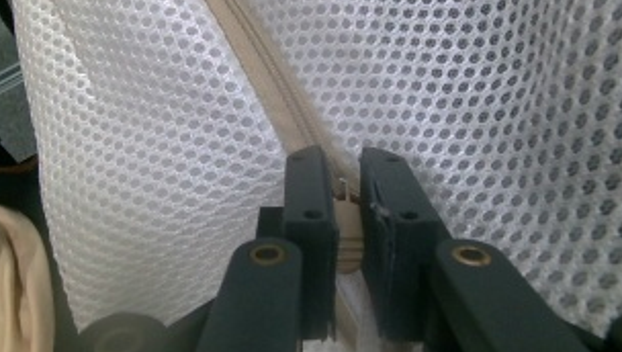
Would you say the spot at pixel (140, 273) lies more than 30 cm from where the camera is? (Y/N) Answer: N
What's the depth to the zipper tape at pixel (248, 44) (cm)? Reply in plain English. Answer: Roughly 12.5 cm from the viewpoint.
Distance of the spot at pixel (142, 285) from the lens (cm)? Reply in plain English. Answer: It's about 13.2 cm away.
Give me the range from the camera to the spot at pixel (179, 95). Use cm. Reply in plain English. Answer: Approximately 12.0 cm.
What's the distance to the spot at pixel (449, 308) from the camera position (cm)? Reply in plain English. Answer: I'd estimate 6.5 cm.
